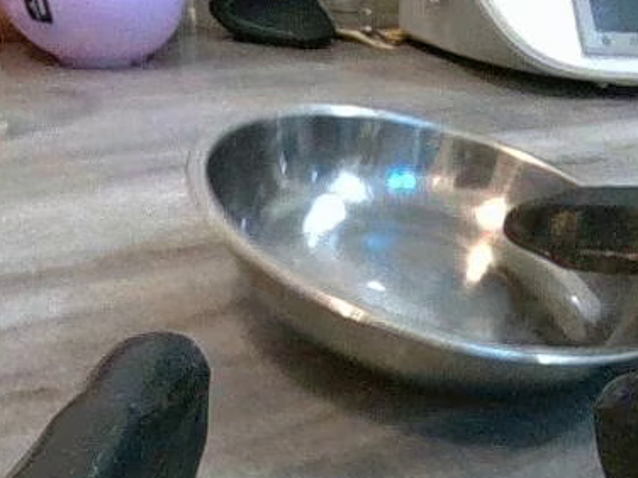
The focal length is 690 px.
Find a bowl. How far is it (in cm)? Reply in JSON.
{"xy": [95, 11], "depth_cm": 44.6}
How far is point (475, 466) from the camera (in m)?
0.162
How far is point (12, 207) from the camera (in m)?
0.272
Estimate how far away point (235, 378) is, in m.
0.185
